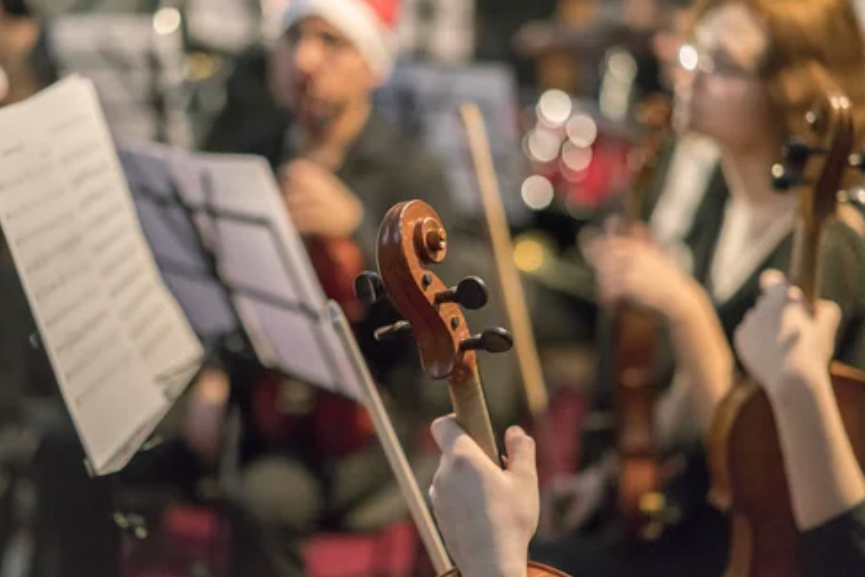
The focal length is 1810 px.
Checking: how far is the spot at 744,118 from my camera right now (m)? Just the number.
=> 2.145
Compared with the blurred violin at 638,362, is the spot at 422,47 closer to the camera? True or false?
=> False.
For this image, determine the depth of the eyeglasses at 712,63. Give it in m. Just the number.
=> 2.172
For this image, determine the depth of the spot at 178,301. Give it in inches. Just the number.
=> 81.6
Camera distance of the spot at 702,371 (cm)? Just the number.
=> 213.1
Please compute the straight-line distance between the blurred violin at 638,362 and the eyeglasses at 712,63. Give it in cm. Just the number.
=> 40.3
